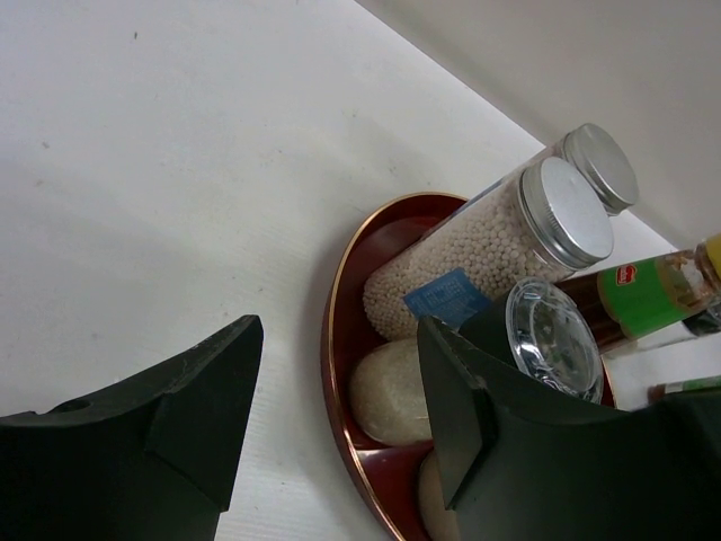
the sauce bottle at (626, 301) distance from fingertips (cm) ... 16.7
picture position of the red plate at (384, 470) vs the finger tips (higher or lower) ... lower
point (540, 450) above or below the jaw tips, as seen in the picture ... below
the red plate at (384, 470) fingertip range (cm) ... 15.6
